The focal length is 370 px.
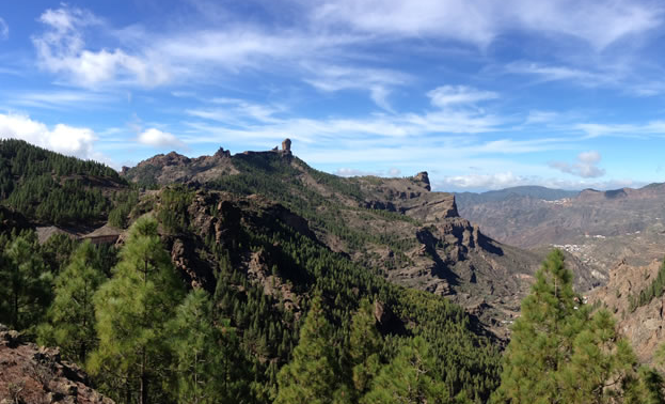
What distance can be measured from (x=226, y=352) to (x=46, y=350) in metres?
9.95

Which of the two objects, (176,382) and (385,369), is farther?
(385,369)

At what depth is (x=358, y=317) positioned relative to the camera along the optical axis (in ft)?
110

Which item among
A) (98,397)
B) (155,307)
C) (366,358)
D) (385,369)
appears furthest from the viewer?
(366,358)

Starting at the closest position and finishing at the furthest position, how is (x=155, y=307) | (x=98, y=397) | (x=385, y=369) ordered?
1. (x=98, y=397)
2. (x=155, y=307)
3. (x=385, y=369)

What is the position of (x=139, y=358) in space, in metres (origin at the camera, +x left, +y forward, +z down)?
(9.73, 17.87, 7.87)

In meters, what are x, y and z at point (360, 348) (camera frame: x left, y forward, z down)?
(-2.39, 32.95, 13.13)

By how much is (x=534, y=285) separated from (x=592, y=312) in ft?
9.40

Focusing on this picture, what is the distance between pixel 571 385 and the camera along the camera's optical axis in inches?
684

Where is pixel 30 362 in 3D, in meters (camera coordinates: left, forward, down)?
(12.71, 14.66, 6.76)

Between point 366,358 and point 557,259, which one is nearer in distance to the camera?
point 557,259

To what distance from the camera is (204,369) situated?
19187mm

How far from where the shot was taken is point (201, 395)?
63.4ft

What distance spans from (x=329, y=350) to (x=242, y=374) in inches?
295

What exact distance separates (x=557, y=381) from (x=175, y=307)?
747 inches

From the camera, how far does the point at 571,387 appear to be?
1741 cm

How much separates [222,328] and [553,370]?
19.1m

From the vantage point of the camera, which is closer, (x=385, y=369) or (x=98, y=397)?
(x=98, y=397)

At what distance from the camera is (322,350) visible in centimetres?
2890

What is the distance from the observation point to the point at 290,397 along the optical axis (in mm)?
27215

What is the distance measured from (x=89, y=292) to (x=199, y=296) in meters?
10.0

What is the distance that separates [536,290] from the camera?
20128mm

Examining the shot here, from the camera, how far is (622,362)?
1696cm
